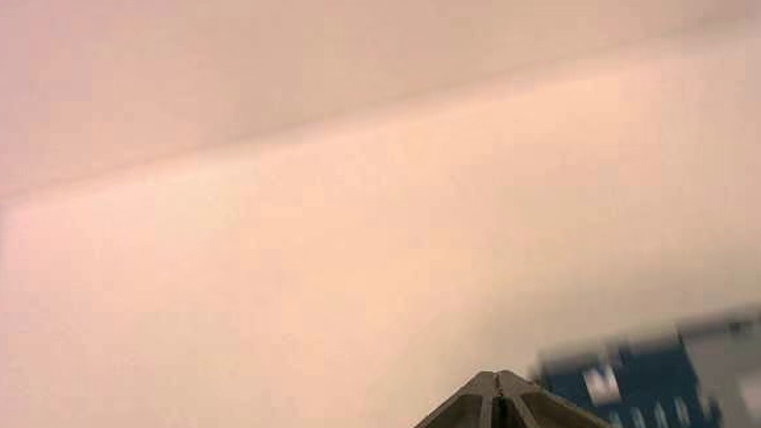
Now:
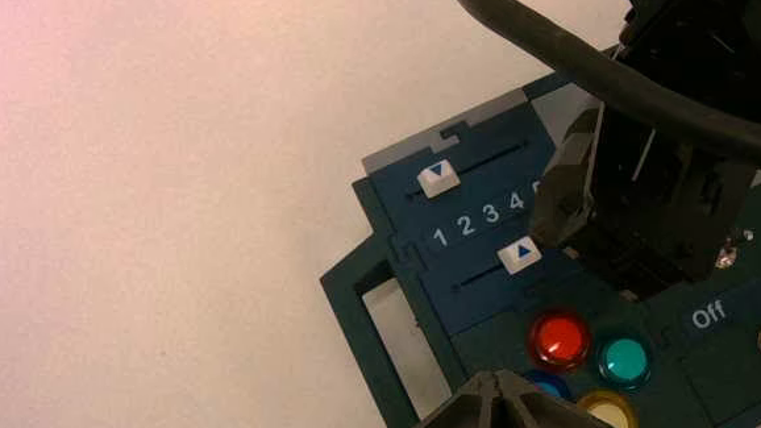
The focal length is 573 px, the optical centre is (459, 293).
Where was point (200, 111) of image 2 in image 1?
[406, 285]
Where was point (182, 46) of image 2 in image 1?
[404, 235]
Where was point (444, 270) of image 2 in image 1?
out of view
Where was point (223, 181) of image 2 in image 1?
[411, 342]
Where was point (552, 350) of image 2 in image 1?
out of view
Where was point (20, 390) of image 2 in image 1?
out of view
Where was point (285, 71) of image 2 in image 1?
[477, 270]
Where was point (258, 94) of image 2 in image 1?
[453, 282]
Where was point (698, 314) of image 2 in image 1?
out of view
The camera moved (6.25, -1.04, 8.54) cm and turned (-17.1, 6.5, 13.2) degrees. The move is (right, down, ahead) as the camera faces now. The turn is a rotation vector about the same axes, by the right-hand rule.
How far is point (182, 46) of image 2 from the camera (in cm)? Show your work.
In image 1: (404, 235)
Lens distortion: small
Without the rotation = (404, 235) rotated by (17.1, -6.5, -13.2) degrees = (297, 74)
Disparity in x = 297 − 182 = 115 px
Pixels from centre = 297 − 459 = -162 px
Depth = (focal length × move right − pixels from centre × move ahead) / disparity = (573 × 6.25 − (-162) × 8.54) / 115 = (3581.25 − (-1383.48)) / 115 = 4964.73 / 115 = 43.2 cm
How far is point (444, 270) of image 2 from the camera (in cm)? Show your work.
In image 1: out of view, so can't triangulate
Estimated depth ≈ 30.0 cm
